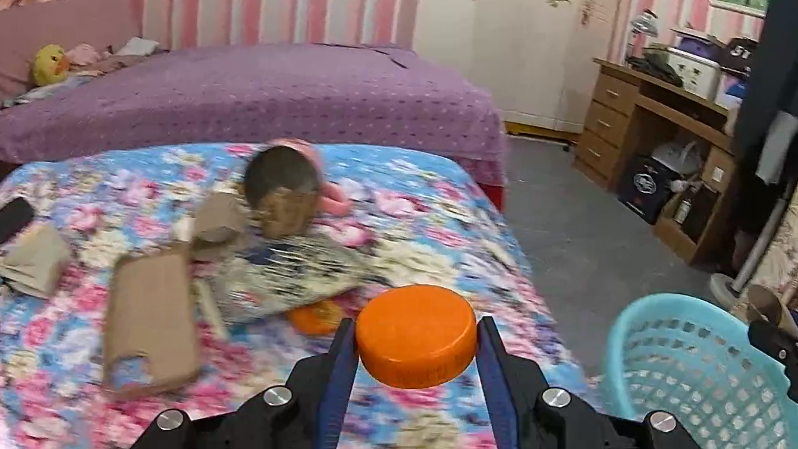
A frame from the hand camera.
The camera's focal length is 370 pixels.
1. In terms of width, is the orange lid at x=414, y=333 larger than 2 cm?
yes
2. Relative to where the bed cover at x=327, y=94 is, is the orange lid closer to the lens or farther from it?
closer
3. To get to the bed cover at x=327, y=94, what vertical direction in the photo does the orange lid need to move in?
up
